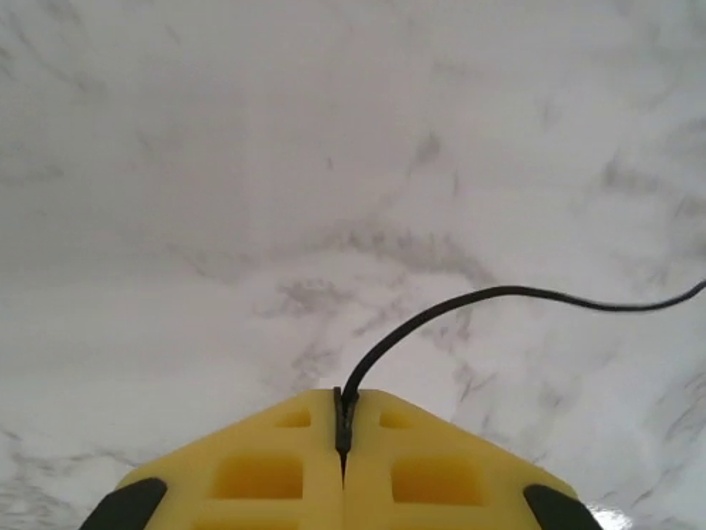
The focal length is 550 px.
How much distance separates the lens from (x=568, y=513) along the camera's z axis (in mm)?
60

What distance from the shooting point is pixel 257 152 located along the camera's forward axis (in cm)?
23.0

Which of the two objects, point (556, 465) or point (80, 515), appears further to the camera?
point (556, 465)

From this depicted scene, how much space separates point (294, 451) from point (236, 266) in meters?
0.162

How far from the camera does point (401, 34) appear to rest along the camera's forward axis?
0.791 ft

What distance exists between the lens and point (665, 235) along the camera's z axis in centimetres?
25.0

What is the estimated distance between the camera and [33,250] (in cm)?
21.7

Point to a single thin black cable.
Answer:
[485,296]

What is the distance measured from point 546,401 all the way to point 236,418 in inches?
5.13

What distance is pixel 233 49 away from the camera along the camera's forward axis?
232mm

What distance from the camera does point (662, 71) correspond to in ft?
0.836

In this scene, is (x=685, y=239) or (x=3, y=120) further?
(x=685, y=239)

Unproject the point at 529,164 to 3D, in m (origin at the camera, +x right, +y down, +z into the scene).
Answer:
(0.077, -0.044, 0.244)

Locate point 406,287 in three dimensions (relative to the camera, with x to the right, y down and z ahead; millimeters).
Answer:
(23, 9, 235)

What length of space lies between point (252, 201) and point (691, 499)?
0.229 meters

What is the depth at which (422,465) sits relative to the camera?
0.072 metres

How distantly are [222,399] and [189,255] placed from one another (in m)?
0.060
